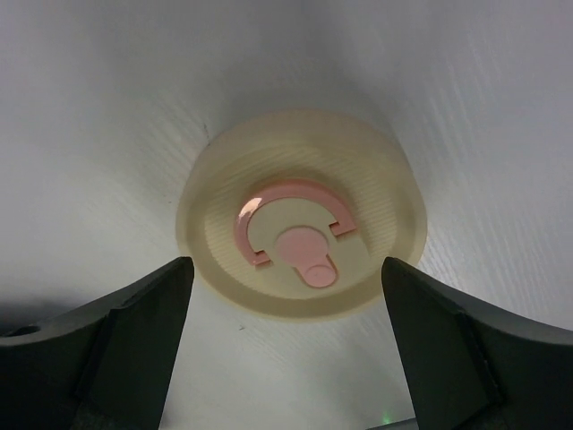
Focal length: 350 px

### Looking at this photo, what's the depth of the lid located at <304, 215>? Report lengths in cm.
~15.4 cm

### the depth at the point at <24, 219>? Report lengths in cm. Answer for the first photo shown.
~18.0 cm

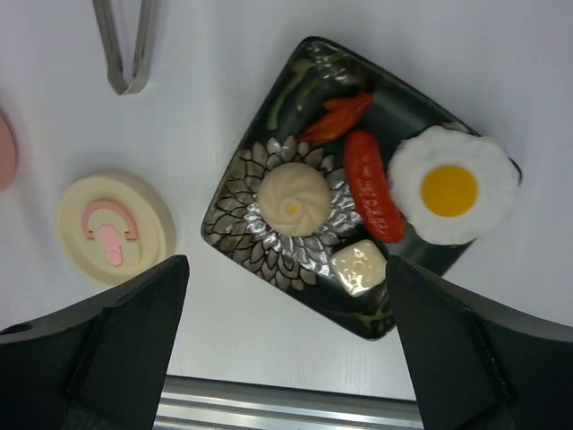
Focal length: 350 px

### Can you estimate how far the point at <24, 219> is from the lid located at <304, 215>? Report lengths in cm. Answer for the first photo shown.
~14.7 cm

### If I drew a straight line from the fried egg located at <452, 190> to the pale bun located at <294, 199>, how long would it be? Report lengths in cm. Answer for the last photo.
~11.8 cm

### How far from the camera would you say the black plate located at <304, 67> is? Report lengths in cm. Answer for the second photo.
~25.0 cm

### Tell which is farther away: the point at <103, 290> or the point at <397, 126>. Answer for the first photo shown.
The point at <103, 290>

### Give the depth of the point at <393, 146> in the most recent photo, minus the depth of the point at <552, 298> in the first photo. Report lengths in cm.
6.2 cm

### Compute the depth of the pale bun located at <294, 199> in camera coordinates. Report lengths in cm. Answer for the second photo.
~26.1 cm

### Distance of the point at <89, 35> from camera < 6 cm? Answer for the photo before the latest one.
No

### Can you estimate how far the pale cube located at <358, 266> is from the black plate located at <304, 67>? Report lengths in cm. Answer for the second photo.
~15.7 cm

